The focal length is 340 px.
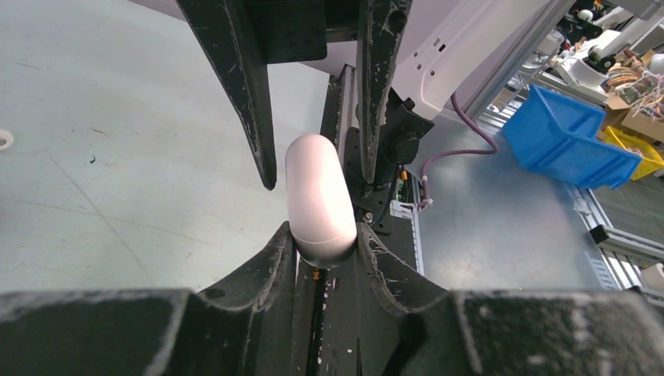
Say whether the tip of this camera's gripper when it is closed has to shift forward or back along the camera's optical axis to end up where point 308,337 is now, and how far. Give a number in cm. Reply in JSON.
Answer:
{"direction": "forward", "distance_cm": 18.8}

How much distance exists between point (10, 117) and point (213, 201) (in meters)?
0.241

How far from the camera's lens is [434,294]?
0.073 metres

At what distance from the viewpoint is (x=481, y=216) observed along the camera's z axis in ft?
1.787

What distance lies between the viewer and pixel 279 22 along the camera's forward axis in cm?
16.8

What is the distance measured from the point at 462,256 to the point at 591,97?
0.969 m

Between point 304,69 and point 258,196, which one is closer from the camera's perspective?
point 258,196

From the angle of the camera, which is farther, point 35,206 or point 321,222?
point 35,206

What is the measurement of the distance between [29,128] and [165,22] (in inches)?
12.52

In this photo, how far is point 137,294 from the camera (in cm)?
3.4

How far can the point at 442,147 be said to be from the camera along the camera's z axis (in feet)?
2.090

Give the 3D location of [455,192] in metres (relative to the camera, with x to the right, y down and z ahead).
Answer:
(0.202, 0.006, 0.562)

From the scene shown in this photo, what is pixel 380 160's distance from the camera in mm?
434

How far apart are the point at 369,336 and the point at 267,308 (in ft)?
0.105

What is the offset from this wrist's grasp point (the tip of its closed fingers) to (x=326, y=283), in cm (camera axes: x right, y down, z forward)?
(-0.7, 8.8, 22.6)

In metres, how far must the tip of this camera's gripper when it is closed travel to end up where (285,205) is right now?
0.286

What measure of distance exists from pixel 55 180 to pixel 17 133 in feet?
0.259

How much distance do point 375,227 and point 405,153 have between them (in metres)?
0.104

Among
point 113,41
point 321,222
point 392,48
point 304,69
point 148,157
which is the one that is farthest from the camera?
point 304,69

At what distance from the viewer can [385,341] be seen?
0.205ft

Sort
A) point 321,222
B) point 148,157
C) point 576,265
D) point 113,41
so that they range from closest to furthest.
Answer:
1. point 321,222
2. point 148,157
3. point 113,41
4. point 576,265

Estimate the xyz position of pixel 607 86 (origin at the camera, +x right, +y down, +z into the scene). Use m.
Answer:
(0.891, -0.334, 1.088)

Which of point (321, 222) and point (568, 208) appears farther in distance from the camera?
point (568, 208)

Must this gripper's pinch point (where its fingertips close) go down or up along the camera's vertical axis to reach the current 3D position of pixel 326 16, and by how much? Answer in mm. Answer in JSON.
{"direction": "up", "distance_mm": 111}

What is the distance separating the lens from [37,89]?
1.343ft

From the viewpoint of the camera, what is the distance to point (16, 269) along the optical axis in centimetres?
28.6

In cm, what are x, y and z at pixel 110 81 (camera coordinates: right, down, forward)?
(-30.7, -14.7, 45.8)
